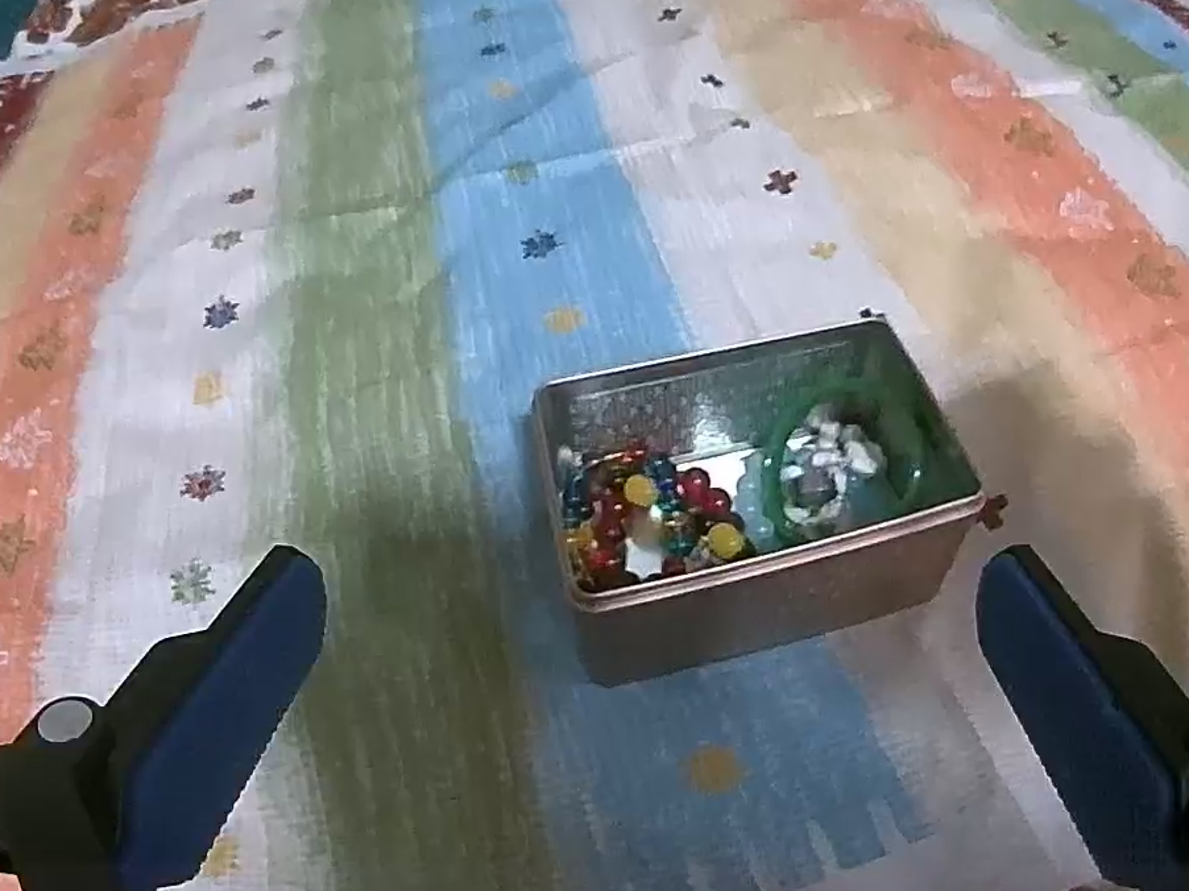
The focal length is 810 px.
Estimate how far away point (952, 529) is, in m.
0.252
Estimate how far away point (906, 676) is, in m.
0.262
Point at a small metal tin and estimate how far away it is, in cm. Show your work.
Position in the image: (712, 405)
Edges: (723, 349), (795, 640)
Apparent size = √((795 − 723)² + (640 − 349)²) = 300 px
Real size ≈ 11.1 cm
Distance from the camera = focal length × real size ÷ apparent size = 810 × 11.1 ÷ 300 = 30.0 cm
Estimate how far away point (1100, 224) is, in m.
0.440
